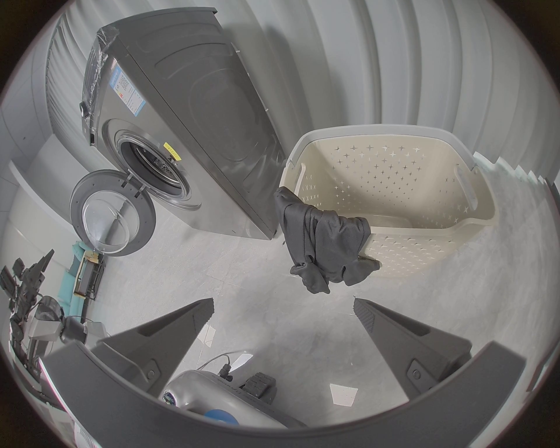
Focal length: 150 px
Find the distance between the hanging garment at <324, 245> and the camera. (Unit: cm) Approx. 24.0 centimeters.
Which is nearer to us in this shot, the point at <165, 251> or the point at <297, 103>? The point at <297, 103>.
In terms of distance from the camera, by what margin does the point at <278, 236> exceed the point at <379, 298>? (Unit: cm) Approx. 26.4 centimeters.
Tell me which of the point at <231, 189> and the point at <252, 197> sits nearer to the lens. The point at <231, 189>.
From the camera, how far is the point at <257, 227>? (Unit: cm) Approx. 54.2 centimeters.
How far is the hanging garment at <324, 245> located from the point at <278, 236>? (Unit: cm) Approx. 41.9 centimeters.
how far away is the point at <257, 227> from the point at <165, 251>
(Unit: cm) Approx. 88.8 centimeters.
